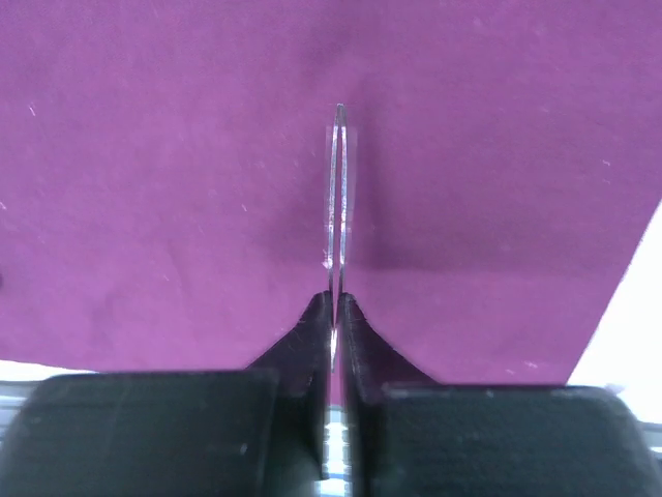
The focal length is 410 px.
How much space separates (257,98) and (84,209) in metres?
0.096

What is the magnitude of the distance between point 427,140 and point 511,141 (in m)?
0.026

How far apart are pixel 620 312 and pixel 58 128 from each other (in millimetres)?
228

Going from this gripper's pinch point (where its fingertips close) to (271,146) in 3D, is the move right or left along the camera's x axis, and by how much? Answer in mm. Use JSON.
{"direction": "left", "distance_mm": 22}

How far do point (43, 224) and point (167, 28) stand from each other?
0.113 metres

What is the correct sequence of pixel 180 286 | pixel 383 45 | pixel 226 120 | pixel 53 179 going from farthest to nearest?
pixel 180 286, pixel 53 179, pixel 226 120, pixel 383 45

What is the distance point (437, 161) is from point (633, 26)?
60mm

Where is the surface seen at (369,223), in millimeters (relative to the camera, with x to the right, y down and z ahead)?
(11, -12, 152)

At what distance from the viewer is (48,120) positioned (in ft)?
0.486

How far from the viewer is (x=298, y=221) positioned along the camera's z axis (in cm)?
15.7

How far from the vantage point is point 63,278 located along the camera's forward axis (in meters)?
0.200

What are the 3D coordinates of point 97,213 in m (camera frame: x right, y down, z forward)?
(-0.103, -0.017, 0.171)

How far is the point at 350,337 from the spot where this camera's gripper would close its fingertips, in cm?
4.9

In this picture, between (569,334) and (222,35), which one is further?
(569,334)

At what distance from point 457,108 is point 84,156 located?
0.138 metres

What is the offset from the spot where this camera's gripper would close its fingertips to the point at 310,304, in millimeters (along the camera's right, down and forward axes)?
(-8, -2, -17)

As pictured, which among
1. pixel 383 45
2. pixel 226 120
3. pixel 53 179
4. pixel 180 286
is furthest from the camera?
pixel 180 286

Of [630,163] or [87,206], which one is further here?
[87,206]

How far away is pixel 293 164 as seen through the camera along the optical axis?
0.143 meters

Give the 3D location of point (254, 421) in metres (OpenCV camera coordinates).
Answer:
(-0.007, 0.013, 0.032)

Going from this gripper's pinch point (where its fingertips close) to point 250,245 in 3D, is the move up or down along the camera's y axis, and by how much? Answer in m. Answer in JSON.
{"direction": "up", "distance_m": 0.022}

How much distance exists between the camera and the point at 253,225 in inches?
6.35

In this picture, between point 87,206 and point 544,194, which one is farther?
point 87,206

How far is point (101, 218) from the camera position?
17.3 cm

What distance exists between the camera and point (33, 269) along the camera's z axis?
20.0 centimetres

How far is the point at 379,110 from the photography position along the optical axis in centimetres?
12.7

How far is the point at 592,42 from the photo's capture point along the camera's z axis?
10.7 cm
